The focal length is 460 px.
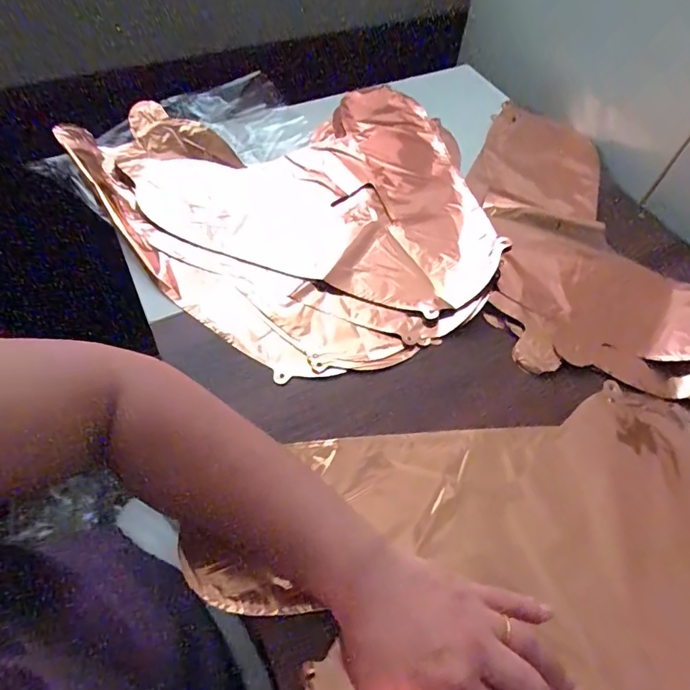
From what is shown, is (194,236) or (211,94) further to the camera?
(211,94)

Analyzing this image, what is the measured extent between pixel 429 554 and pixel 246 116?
1.810 ft

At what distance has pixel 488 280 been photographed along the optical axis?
45.8 cm

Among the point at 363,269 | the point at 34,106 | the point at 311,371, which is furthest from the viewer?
the point at 34,106

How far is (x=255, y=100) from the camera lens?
59.3cm

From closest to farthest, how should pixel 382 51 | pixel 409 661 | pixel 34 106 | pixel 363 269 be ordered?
pixel 409 661 < pixel 363 269 < pixel 34 106 < pixel 382 51

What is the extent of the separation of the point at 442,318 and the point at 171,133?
380mm

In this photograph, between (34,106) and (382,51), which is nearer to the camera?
(34,106)

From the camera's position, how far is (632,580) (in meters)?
0.33

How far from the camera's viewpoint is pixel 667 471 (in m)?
0.37

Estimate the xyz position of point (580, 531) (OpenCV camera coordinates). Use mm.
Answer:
(177, 140, 345)

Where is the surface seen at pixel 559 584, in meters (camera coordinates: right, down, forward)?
(0.152, 0.169, 0.325)

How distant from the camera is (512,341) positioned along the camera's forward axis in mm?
440

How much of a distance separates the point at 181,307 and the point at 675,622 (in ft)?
1.52

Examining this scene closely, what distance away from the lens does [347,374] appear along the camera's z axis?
0.41m

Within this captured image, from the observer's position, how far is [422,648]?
26.7 centimetres

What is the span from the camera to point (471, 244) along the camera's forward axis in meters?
0.49

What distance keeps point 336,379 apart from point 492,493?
15.6 cm

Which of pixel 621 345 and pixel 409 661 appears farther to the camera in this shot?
pixel 621 345

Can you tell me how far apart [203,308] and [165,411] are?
17.3 cm

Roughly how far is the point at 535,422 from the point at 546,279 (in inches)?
6.29

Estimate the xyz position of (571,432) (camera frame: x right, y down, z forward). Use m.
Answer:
(0.192, 0.074, 0.390)

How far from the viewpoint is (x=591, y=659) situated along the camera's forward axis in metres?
0.30
